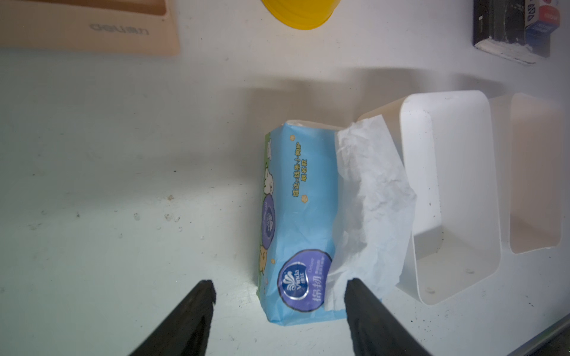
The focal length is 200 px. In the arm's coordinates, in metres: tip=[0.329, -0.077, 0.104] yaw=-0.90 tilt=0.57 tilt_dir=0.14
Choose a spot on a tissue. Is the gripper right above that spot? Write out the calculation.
Tissue: at (377, 195)
Going straight down, the gripper lands at: (249, 235)
Gap right in the picture ≈ 0.070 m
Gap up in the picture ≈ 0.039 m
Picture right, in the arm's axes = (cos(yaw), sin(yaw)) = (cos(-0.90), sin(-0.90)) = (0.622, -0.783)
Picture up, in the arm's axes = (-sin(yaw), cos(yaw)) = (0.783, 0.622)
Move = gap right * picture right + gap up * picture up = 0.070 * (0.622, -0.783) + 0.039 * (0.783, 0.622) = (0.074, -0.031) m
New position = tip + move = (0.329, -0.077) + (0.074, -0.031) = (0.403, -0.108) m
Distance to move = sqrt(0.074^2 + (-0.031)^2) = 0.080 m
Lined up (within 0.02 m)? 0.080 >= 0.02, so no
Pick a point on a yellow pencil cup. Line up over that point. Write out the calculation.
Yellow pencil cup: at (301, 14)
Going straight down, the gripper lands at: (249, 235)
Gap right in the picture ≈ 0.043 m
Gap up in the picture ≈ 0.189 m
Picture right, in the arm's axes = (cos(yaw), sin(yaw)) = (cos(-0.90), sin(-0.90)) = (0.622, -0.783)
Picture up, in the arm's axes = (-sin(yaw), cos(yaw)) = (0.783, 0.622)
Move = gap right * picture right + gap up * picture up = 0.043 * (0.622, -0.783) + 0.189 * (0.783, 0.622) = (0.175, 0.084) m
New position = tip + move = (0.329, -0.077) + (0.175, 0.084) = (0.504, 0.007) m
Distance to move = sqrt(0.175^2 + 0.084^2) = 0.194 m
Already lined up (within 0.02 m)? 0.194 >= 0.02, so no
